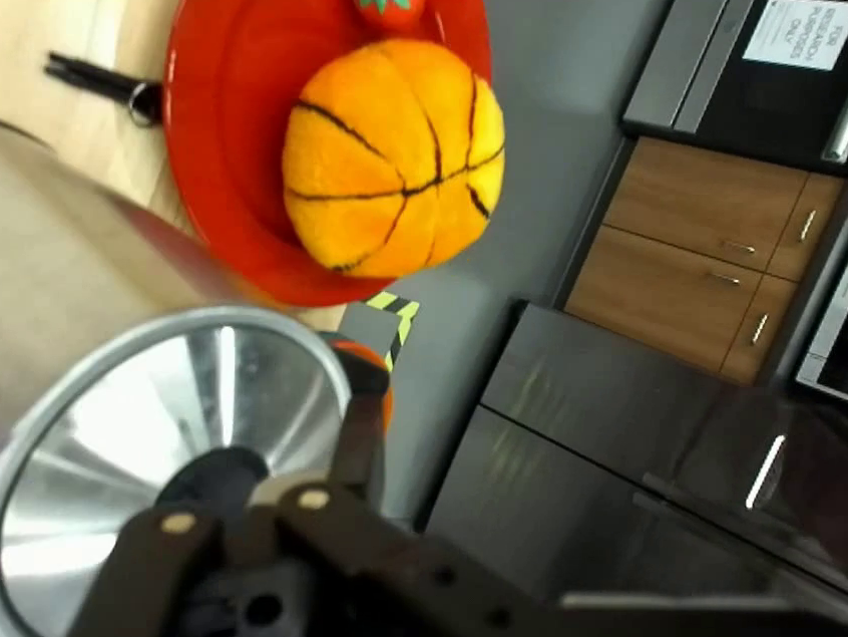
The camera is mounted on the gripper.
Quick check: how far is the red plate at (221, 135) from the orange plush pumpkin at (396, 156)? In inches, please. Roughly is fine. Reply in plain English.
Answer: The direct distance between the red plate and the orange plush pumpkin works out to 4 inches.
With the gripper opened to 10 inches, will the orange plush pumpkin fit between the fingers? Yes or no?
Answer: Yes.
